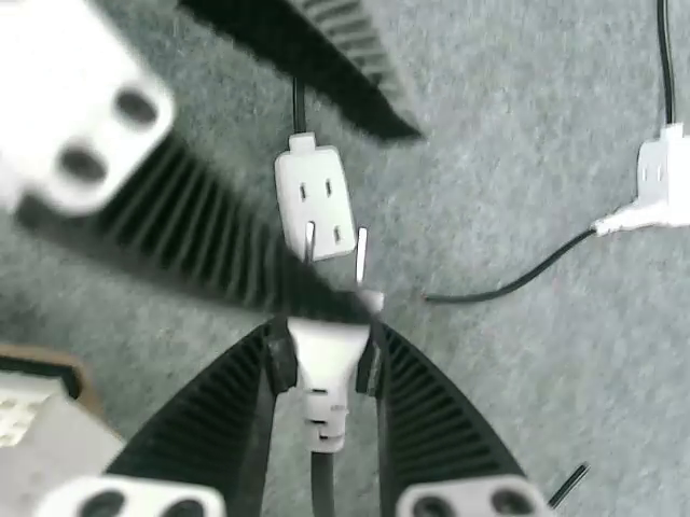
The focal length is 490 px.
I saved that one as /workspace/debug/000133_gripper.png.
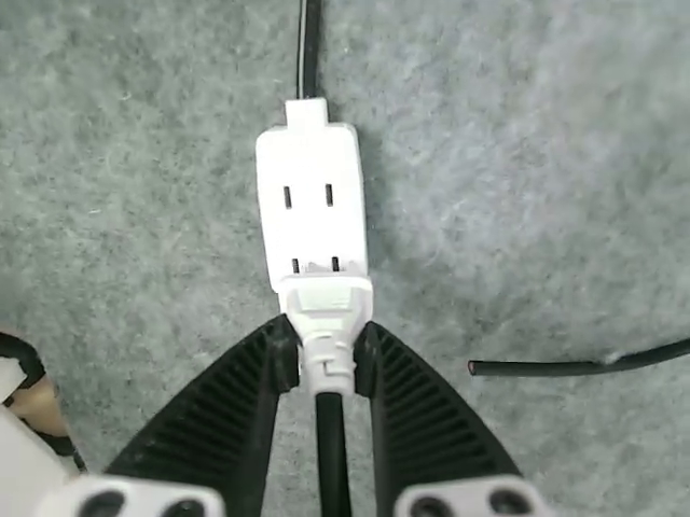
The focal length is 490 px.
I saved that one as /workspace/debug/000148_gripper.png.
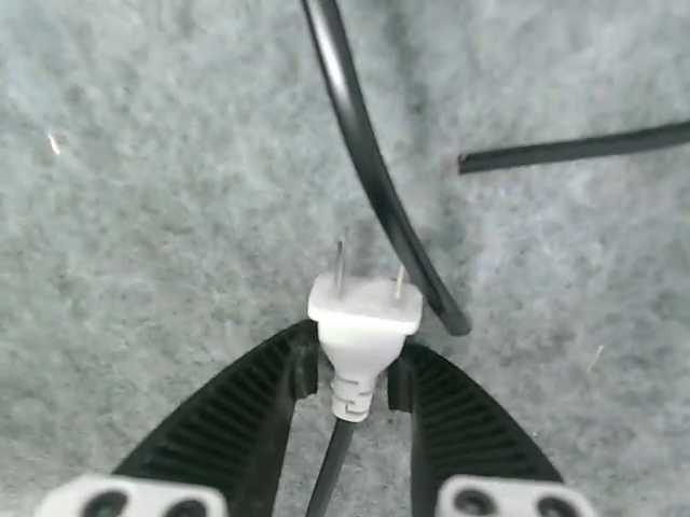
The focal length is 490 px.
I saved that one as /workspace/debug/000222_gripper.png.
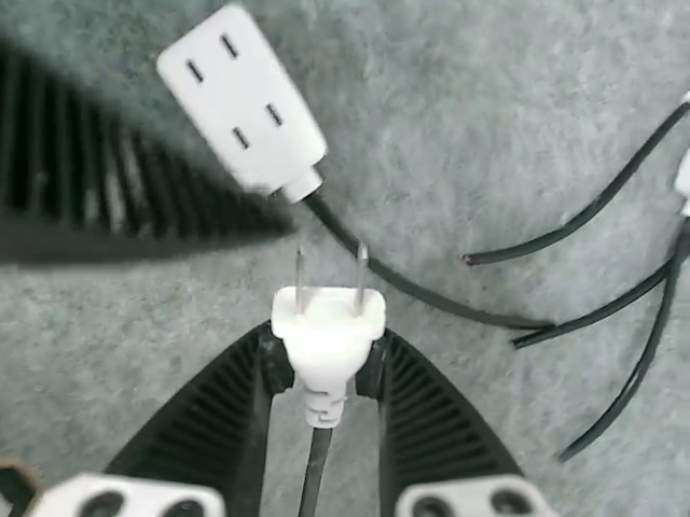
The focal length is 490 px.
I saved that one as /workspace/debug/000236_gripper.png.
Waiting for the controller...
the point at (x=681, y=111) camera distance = 21.2 centimetres
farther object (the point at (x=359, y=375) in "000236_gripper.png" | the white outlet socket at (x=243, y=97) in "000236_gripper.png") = the white outlet socket at (x=243, y=97) in "000236_gripper.png"
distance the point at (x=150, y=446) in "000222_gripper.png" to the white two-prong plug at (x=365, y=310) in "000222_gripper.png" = 5.2 centimetres
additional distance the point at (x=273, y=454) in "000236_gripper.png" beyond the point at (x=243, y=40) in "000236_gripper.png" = 4.8 centimetres
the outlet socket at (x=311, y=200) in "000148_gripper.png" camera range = 13.5 centimetres
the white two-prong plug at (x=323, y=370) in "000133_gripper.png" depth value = 12.1 centimetres
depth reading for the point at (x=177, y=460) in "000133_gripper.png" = 8.3 centimetres
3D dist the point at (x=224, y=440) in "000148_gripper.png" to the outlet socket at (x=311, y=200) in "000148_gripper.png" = 6.9 centimetres
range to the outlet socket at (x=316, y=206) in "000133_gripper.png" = 24.9 centimetres
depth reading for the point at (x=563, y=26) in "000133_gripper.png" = 27.8 centimetres
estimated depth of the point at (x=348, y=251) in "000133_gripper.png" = 26.0 centimetres
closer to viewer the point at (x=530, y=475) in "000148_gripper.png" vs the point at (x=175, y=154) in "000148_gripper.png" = the point at (x=175, y=154) in "000148_gripper.png"
